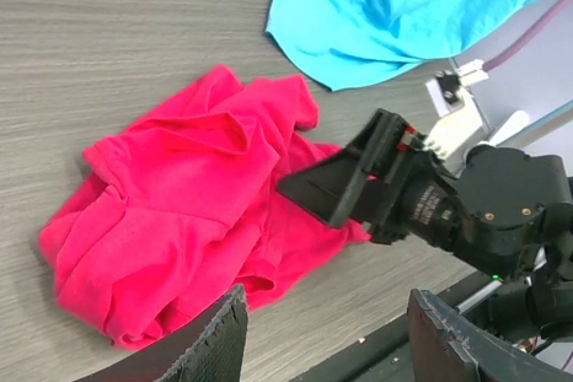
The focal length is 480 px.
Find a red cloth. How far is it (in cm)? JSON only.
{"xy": [178, 216], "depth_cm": 35.2}
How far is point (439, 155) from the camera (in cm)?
40.5
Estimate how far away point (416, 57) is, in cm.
69.5
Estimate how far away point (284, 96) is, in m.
0.481
